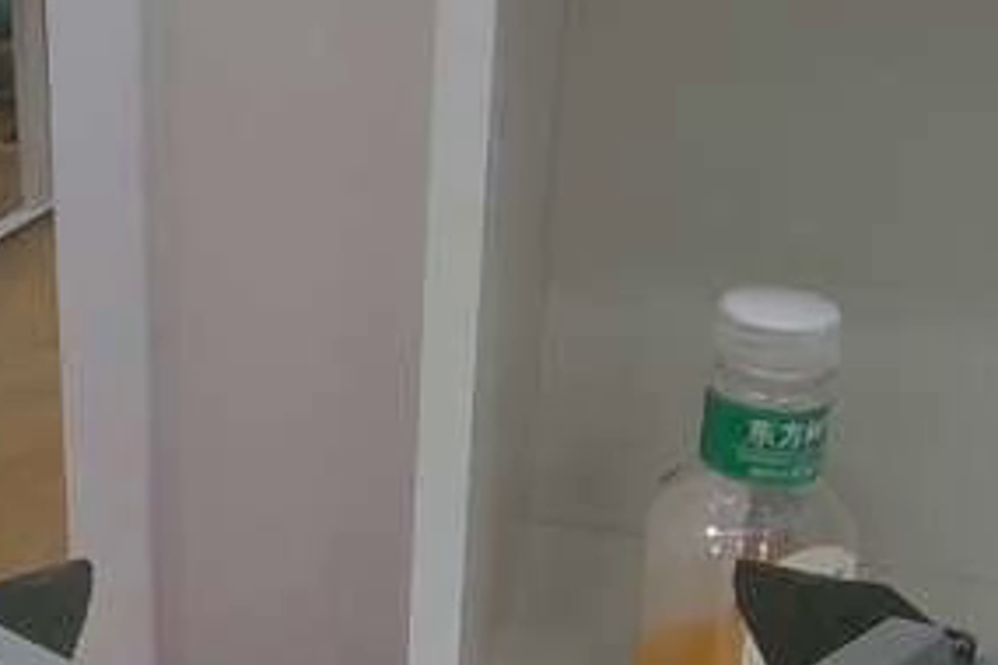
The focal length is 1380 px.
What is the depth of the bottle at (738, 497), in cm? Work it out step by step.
Physical size: about 5.9 cm
Endpoints: (661, 490), (842, 508)
Size in the image = sqrt((842 - 661)^2 + (508 - 490)^2) = 182 px
Distance = focal length * physical size / size in the image = 1380 * 5.9 / 182 = 44.7 cm
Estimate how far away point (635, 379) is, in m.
0.685
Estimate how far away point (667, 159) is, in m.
0.648
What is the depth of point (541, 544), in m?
0.701
